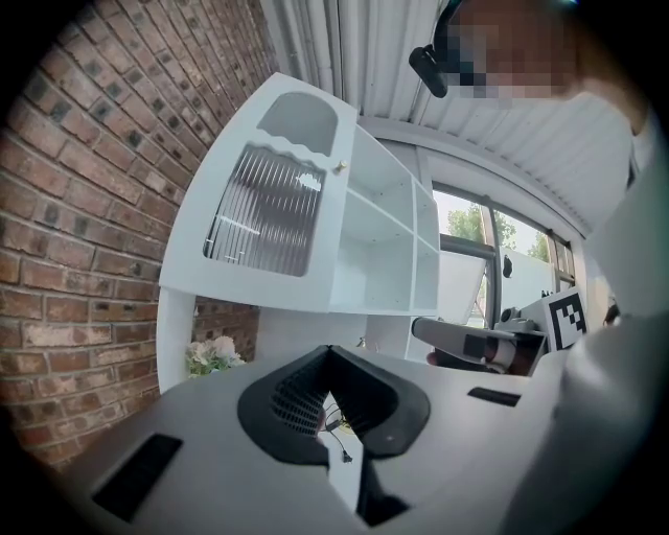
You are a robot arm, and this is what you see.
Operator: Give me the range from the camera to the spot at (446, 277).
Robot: 134.5 centimeters.
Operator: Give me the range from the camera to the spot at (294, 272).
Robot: 29.6 centimeters.
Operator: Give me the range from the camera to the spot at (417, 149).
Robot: 120.0 centimeters.
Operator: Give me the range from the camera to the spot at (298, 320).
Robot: 95.1 centimeters.
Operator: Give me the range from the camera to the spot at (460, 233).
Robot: 139.1 centimeters.
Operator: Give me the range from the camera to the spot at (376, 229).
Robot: 61.2 centimeters.
